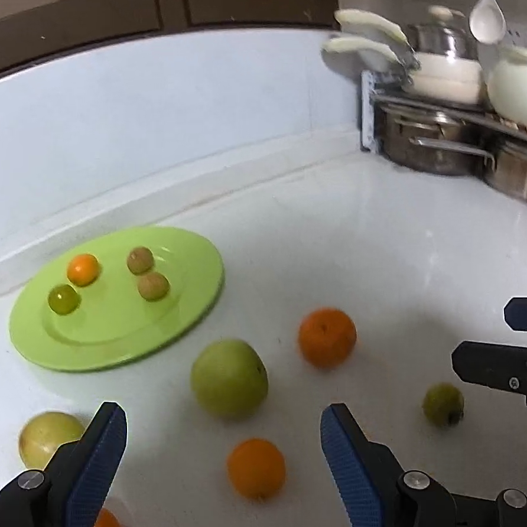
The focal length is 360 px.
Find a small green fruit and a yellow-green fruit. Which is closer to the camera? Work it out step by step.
Small green fruit: pixel (228, 374), depth ≈ 20.7 cm
Yellow-green fruit: pixel (48, 430), depth ≈ 18.5 cm
Comparison: 18.5 < 20.7
Closer to the camera: yellow-green fruit
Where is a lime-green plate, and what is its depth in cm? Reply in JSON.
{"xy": [114, 326], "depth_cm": 31.4}
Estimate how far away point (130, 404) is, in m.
0.251
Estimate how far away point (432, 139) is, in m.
0.474
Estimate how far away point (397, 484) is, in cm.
7.1
